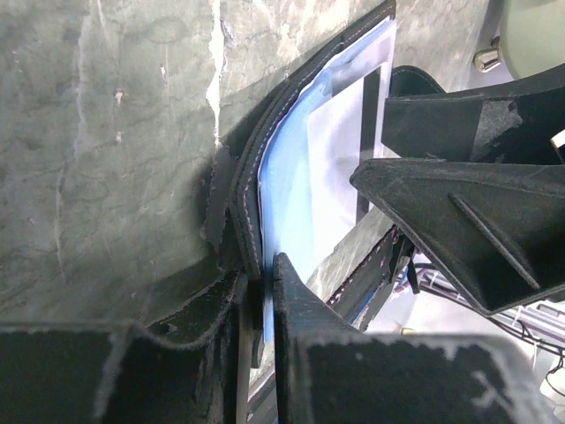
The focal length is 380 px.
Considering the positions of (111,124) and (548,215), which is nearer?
(111,124)

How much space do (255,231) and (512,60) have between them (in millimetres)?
430

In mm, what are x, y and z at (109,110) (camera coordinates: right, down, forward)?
(-38, -22, 83)

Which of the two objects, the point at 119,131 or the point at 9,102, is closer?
the point at 9,102

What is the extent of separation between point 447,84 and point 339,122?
26.1 centimetres

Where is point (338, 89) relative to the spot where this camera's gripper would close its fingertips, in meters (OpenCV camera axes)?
(0.031, -0.069, 0.010)

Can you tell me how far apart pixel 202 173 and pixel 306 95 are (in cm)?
5.2

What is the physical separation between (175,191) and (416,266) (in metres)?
0.379

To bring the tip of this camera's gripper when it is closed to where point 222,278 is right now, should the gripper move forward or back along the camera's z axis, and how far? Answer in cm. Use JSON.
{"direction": "back", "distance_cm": 3.7}

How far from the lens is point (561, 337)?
709 millimetres

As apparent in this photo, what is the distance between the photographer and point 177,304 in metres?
0.127

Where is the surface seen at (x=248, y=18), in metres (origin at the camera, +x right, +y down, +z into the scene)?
(-0.010, -0.056, 0.110)

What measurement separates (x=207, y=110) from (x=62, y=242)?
2.02 inches

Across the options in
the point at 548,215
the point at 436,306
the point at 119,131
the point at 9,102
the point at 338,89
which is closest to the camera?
the point at 9,102

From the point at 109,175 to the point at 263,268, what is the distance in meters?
0.062

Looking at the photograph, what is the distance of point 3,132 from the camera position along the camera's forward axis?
6.7 cm

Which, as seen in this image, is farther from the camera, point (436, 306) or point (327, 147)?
point (436, 306)

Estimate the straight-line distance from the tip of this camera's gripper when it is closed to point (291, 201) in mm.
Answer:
25

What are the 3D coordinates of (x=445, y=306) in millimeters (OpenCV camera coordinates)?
(444, 259, 1038)

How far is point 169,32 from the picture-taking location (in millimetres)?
89

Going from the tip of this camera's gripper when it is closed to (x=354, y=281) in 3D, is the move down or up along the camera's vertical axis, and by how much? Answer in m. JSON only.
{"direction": "down", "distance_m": 0.040}

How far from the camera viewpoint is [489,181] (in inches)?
5.11

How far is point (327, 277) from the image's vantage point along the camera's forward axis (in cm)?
25.5

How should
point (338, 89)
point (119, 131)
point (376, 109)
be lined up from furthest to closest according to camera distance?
point (376, 109) → point (338, 89) → point (119, 131)

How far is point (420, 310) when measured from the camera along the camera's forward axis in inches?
42.36

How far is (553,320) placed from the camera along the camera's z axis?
0.726 meters

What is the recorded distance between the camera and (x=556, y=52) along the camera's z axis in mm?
394
